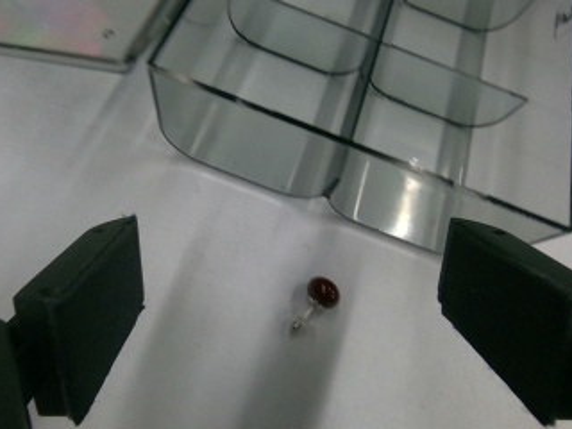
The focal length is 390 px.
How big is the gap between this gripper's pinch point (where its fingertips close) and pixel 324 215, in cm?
3.6

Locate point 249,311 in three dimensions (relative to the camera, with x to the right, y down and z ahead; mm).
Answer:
(-13, 33, 130)

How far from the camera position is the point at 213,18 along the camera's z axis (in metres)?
0.149

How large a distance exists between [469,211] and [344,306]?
51mm

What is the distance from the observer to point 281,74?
0.537 feet

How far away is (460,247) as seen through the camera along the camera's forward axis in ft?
0.248

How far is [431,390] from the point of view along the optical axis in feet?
0.441

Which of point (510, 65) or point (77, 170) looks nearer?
point (77, 170)

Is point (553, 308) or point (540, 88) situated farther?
point (540, 88)

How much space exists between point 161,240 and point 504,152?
133mm

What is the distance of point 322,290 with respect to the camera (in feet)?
0.431

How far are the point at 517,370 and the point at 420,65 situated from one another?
0.391 feet

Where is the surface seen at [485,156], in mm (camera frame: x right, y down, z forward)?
(84, -25, 170)

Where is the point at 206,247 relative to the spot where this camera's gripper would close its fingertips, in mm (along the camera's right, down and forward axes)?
(-29, 4, 20)

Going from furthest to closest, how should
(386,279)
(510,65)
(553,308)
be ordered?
(510,65)
(386,279)
(553,308)

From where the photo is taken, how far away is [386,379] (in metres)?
0.132

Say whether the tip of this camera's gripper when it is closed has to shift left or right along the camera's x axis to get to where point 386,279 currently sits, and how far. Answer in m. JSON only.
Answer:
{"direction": "right", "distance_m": 0.035}

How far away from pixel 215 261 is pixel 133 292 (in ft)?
0.168

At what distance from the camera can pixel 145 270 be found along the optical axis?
127 mm

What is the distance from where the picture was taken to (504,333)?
0.219 ft

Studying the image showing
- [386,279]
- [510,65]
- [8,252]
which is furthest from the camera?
[510,65]

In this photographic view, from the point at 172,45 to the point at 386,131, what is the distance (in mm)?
93

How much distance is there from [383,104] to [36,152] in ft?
0.453

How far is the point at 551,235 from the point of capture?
113mm

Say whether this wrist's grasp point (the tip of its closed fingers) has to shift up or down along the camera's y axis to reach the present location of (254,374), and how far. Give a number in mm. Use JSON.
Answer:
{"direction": "down", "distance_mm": 44}

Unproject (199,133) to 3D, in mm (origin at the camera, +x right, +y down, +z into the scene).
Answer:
(-27, -26, 120)
